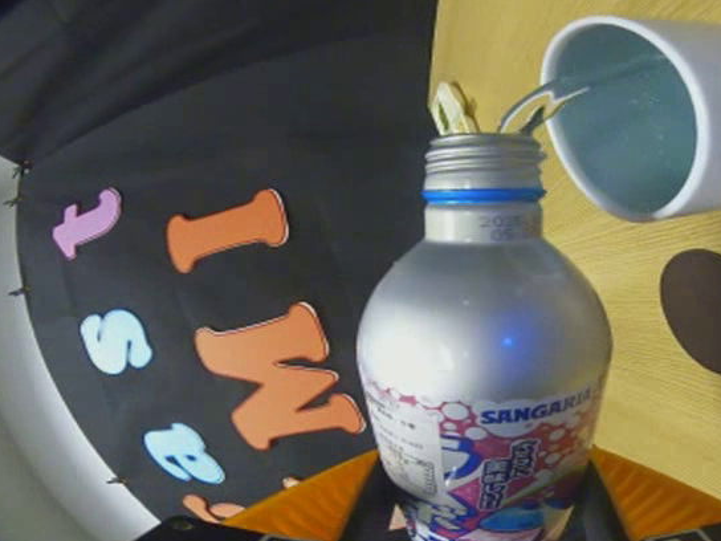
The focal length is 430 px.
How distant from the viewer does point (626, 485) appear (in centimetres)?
8.5

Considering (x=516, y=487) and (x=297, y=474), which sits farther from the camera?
(x=297, y=474)

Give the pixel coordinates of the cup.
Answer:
(717, 116)

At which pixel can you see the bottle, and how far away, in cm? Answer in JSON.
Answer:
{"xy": [483, 365], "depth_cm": 8.0}

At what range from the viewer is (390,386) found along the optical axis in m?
0.092

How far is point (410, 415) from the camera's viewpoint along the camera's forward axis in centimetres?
9.0

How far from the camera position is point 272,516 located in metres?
0.093

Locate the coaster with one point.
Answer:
(716,312)

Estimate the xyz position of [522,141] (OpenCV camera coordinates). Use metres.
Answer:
(0.034, -0.033, 0.086)

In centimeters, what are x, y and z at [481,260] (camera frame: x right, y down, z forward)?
(2.5, -0.3, 8.8)

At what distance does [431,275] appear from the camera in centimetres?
9.1

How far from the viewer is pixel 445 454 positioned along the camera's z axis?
3.49 inches

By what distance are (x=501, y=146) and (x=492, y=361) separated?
0.051 meters

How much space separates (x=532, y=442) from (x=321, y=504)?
5.9 centimetres

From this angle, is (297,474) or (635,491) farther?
(297,474)

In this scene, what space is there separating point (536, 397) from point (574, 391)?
0.010 m

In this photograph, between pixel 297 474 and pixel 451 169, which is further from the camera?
pixel 297 474

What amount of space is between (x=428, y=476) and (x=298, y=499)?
3.8cm

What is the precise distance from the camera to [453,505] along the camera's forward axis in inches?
3.72

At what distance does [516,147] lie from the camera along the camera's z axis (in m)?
0.085
